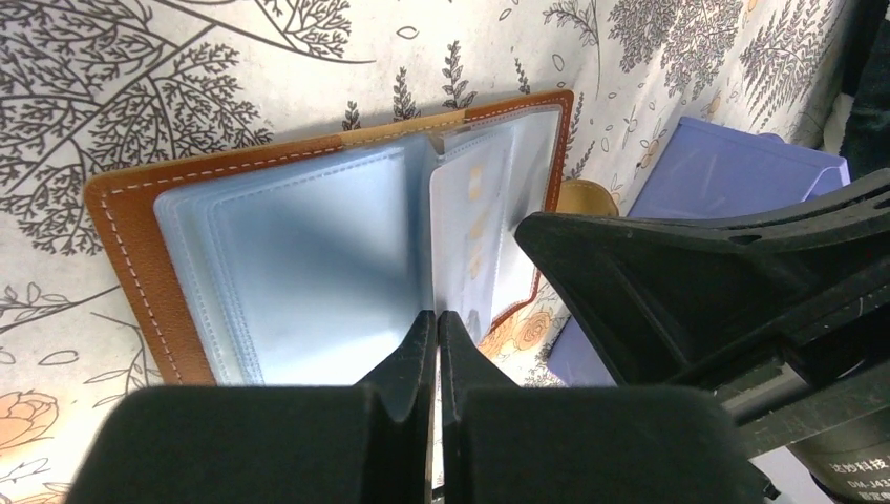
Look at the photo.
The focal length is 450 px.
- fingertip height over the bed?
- 2.6 centimeters
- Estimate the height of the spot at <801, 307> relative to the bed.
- 10.2 centimeters
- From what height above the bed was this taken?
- 11.4 centimeters
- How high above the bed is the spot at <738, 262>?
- 8.3 centimeters
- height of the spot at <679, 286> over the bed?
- 7.1 centimeters
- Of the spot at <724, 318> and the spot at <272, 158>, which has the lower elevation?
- the spot at <272, 158>
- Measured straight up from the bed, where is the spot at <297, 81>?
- 0.0 centimeters
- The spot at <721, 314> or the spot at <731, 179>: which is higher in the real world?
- the spot at <721, 314>
